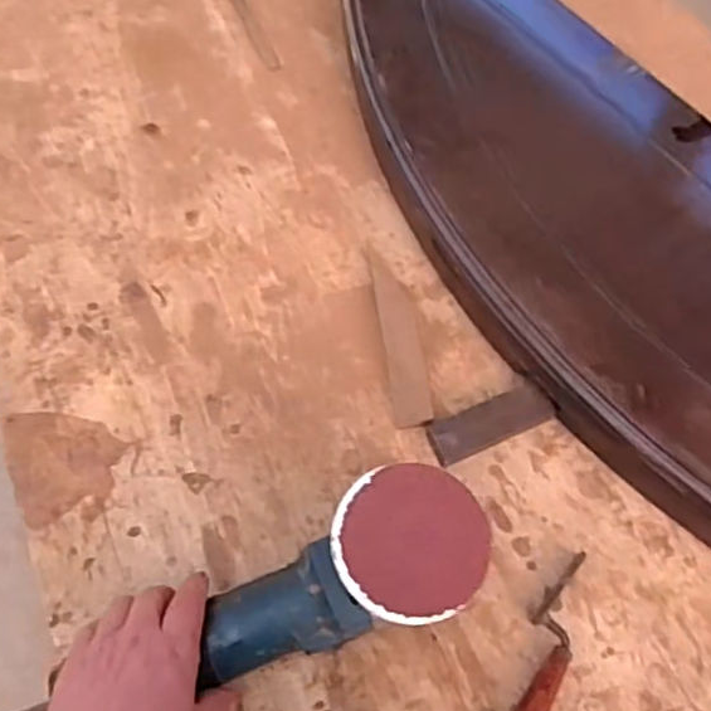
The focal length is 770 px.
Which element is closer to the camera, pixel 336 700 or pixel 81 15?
pixel 336 700

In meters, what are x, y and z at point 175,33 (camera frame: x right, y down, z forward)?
(-0.191, -0.341, 0.803)

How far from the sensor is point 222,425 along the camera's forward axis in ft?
2.001

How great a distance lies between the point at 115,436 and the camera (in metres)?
0.604

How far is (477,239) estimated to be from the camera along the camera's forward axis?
622 millimetres

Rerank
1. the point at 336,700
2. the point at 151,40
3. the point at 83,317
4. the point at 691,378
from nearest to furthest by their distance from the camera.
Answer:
the point at 336,700 → the point at 691,378 → the point at 83,317 → the point at 151,40

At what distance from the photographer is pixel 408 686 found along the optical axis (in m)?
0.533

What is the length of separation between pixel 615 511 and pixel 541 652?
12.0 centimetres

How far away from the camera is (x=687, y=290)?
61.4cm

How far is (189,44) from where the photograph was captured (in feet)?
2.617

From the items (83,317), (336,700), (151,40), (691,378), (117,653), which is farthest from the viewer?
(151,40)

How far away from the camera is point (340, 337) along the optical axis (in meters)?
0.648

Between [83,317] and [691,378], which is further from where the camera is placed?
[83,317]

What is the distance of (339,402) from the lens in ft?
2.038

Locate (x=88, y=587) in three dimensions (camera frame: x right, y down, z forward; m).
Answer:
(-0.195, 0.169, 0.552)

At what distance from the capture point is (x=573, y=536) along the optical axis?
0.583 meters

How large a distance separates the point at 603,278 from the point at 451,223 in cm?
12.7

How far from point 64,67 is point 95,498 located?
18.26 inches

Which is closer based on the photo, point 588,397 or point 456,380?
point 588,397

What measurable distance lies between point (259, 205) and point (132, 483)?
0.279 metres

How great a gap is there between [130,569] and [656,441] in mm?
390

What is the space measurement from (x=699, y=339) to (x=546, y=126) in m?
0.231

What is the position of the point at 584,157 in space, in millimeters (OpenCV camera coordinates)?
(197, -171, 676)
